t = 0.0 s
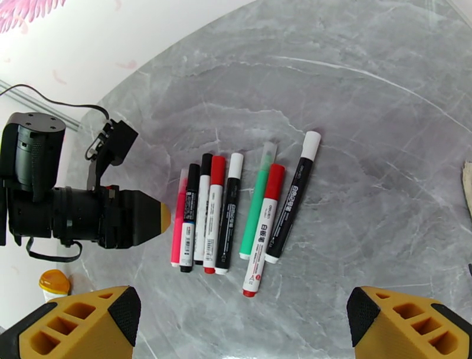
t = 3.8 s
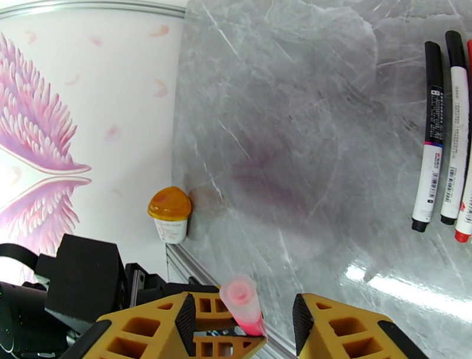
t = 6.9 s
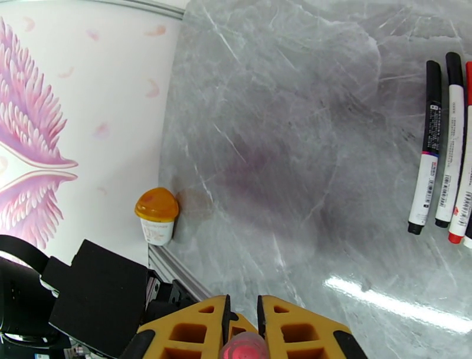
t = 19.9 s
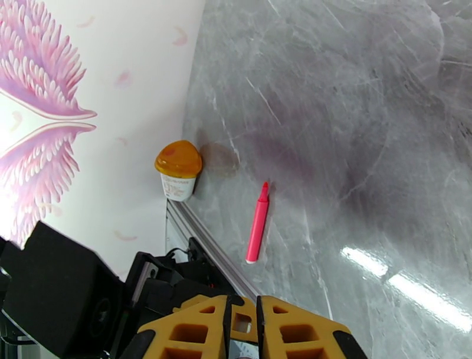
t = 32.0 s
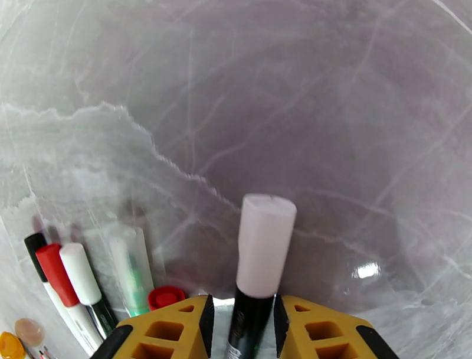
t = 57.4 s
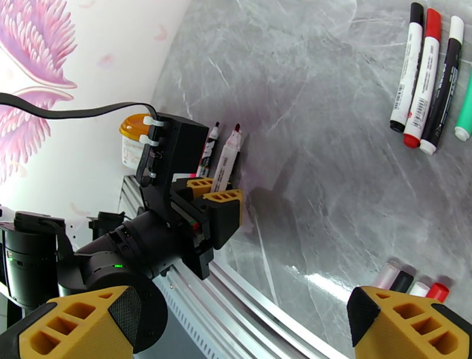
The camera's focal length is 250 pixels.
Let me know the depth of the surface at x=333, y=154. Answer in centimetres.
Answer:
22.8 centimeters
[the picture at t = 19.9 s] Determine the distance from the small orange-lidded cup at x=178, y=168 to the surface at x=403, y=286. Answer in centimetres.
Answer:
41.2 centimeters
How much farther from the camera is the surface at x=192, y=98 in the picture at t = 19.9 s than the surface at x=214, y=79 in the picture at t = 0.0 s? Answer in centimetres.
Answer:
16.9 centimeters
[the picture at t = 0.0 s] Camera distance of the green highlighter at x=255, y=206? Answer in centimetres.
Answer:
27.1 centimeters
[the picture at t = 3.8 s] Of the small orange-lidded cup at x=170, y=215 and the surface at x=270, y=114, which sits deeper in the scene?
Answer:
the small orange-lidded cup at x=170, y=215
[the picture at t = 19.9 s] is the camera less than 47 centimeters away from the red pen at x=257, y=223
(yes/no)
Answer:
yes
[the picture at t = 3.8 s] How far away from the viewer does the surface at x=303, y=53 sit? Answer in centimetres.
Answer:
25.2 centimeters
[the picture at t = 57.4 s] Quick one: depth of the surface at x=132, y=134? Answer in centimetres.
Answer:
48.2 centimeters
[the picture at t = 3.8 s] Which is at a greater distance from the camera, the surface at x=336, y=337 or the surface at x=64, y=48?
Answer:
the surface at x=64, y=48
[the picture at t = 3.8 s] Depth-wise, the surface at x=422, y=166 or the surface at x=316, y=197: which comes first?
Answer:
the surface at x=422, y=166
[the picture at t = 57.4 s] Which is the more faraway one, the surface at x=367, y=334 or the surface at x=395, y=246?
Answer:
the surface at x=395, y=246
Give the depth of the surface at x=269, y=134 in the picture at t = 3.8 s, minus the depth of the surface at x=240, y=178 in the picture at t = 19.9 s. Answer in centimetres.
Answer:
-8.0 centimeters
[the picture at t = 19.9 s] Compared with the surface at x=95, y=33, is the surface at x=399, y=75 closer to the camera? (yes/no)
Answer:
yes
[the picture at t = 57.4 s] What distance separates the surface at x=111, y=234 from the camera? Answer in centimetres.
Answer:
19.8 centimeters
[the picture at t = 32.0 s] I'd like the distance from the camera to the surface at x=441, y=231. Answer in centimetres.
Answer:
7.3 centimeters
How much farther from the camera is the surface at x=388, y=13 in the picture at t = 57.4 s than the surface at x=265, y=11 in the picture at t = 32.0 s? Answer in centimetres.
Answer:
11.1 centimeters
